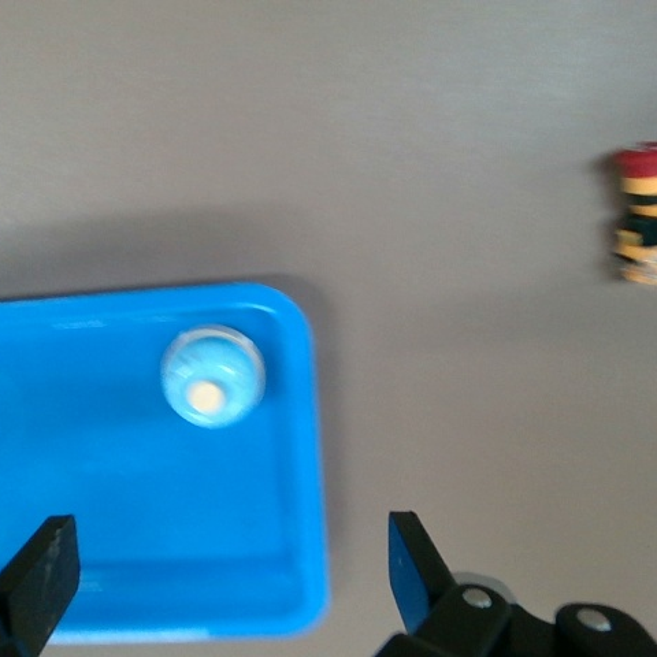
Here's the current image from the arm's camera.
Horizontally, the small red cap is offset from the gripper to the right.
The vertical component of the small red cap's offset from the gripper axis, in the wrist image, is 0.137 m up.
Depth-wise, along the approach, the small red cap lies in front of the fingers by 0.128 m.
